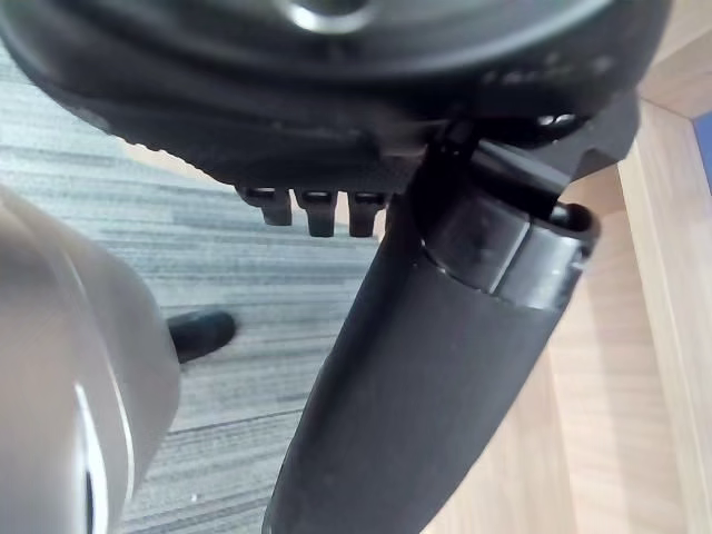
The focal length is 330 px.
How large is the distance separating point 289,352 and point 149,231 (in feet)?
0.971

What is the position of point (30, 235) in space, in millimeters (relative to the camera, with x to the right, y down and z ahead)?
(-173, -25, 168)

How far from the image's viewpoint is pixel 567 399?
0.701 m

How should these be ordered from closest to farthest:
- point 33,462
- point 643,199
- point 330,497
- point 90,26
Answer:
1. point 90,26
2. point 330,497
3. point 33,462
4. point 643,199

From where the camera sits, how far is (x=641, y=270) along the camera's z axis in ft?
0.922

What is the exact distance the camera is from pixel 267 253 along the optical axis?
599mm

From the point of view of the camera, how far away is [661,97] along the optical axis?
297 millimetres

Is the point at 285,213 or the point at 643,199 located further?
the point at 643,199

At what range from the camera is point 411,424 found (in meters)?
0.055

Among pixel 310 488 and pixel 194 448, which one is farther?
pixel 194 448

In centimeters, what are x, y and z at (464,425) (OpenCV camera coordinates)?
(1.6, 2.3, 5.5)

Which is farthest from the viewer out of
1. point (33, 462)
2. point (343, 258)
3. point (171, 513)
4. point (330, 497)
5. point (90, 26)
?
point (343, 258)

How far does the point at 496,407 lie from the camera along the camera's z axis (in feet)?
0.177

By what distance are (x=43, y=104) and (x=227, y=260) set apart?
35.7 cm

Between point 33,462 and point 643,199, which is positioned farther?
point 643,199

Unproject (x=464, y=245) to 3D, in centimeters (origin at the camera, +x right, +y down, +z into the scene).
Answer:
(1.3, -0.6, 4.7)

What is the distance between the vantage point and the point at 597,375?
0.645 m

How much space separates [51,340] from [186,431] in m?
0.418

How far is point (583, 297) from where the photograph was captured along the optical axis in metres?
0.663

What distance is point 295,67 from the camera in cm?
3.7

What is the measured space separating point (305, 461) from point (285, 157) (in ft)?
0.195

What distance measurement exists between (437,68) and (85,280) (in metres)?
0.241

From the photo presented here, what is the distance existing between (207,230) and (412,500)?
592 mm
